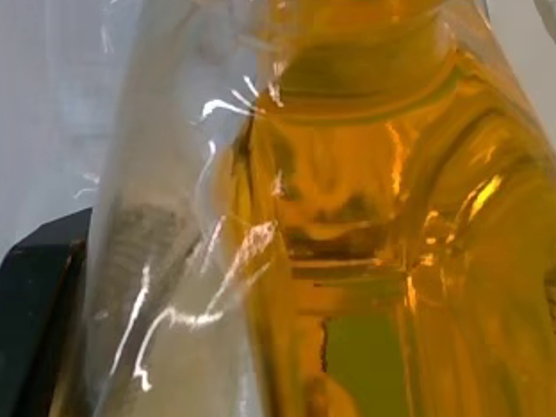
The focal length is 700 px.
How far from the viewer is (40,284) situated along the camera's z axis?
6.8 centimetres

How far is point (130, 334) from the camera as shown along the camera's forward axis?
6.5 cm

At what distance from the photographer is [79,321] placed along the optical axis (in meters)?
0.068

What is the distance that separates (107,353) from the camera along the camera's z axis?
0.065 meters

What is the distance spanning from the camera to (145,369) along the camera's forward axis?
0.063 meters

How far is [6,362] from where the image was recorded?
63 mm

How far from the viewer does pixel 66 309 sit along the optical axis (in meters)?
0.068

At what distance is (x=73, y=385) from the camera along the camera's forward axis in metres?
0.064

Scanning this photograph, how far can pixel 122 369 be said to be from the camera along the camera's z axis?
6.4 cm
